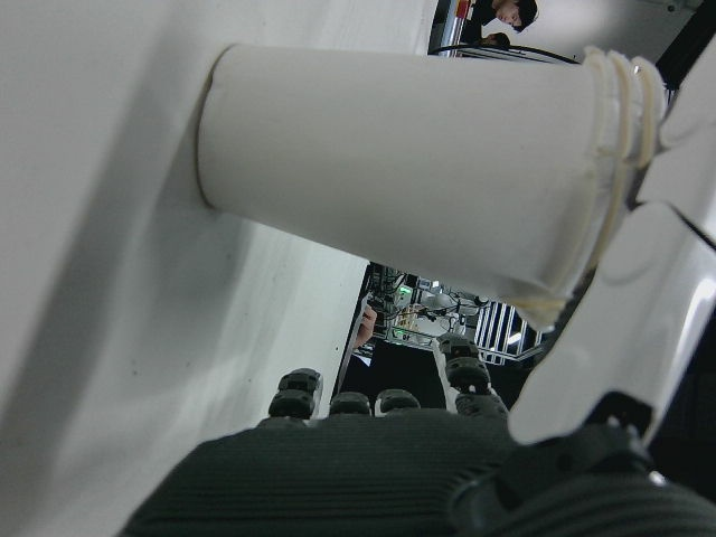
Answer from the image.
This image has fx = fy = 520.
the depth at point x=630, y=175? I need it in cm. Around 11.2 cm
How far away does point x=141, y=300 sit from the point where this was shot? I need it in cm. Around 14.5 cm
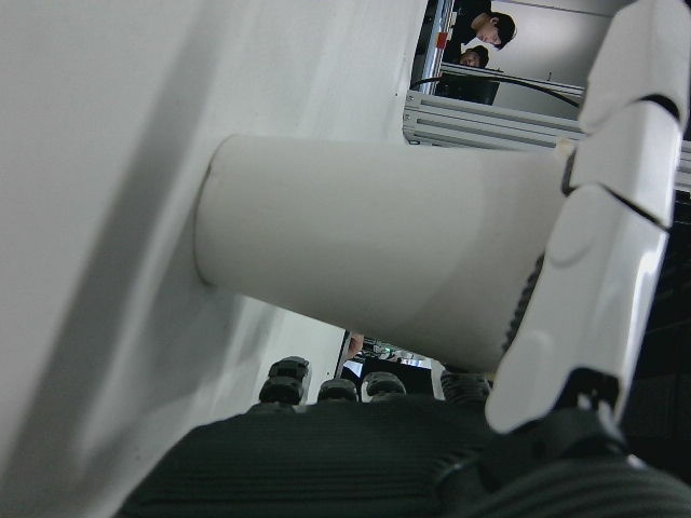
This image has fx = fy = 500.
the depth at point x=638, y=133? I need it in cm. Around 8.2 cm
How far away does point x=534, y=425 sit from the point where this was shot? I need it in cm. Around 7.6 cm
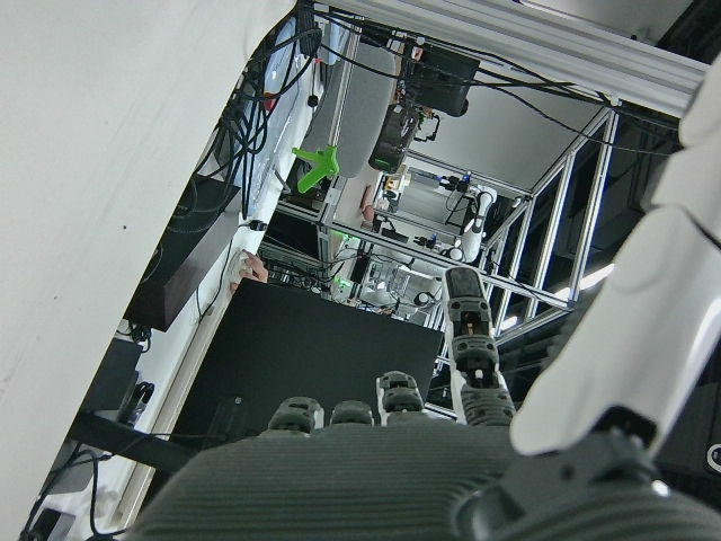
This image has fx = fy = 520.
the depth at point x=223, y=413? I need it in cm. Around 71.2 cm
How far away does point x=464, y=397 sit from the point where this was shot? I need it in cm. Around 17.6 cm
